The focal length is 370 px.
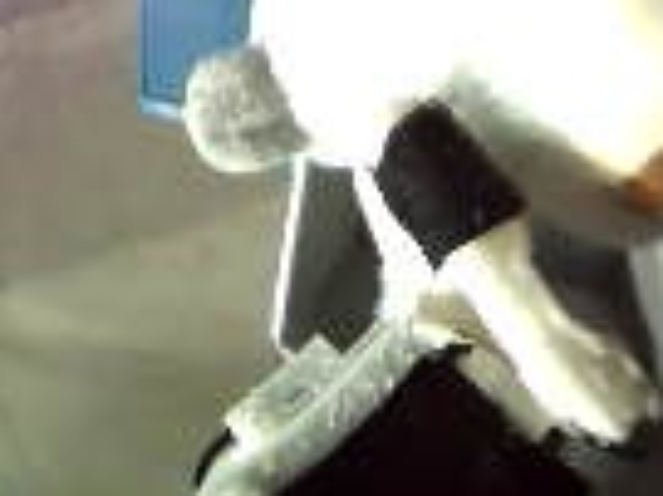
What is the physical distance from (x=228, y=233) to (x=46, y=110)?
125.4cm

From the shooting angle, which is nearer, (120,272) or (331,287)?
(331,287)

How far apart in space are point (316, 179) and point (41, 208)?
2270 mm

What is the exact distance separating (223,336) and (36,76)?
5.416ft

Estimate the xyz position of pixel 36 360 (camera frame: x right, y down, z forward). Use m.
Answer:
(-2.167, 1.101, 2.457)

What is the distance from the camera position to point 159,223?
1.442 m

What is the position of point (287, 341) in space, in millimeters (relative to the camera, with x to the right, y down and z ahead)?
(-21, 50, 205)

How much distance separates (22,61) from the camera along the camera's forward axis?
143.1 cm

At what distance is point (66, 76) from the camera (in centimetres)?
134.7

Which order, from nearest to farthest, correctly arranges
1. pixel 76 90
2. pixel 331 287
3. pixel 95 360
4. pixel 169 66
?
pixel 331 287 < pixel 169 66 < pixel 76 90 < pixel 95 360

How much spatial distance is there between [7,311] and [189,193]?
2.489 meters

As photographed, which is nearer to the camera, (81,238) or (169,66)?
(169,66)

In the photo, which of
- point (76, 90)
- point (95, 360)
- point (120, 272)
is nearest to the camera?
point (76, 90)

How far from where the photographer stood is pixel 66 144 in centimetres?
150.0

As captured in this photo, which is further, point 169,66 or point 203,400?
point 203,400

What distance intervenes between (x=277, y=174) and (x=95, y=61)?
1.002 metres

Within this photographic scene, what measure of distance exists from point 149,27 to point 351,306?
0.769m

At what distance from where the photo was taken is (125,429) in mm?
2186

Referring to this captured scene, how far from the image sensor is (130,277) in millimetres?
1635

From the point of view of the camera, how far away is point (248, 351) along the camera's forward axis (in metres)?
1.521

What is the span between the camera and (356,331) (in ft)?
0.779

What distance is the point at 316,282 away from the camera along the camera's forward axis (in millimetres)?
236

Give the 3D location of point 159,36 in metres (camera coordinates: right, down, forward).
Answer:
(-0.364, -0.448, 0.662)
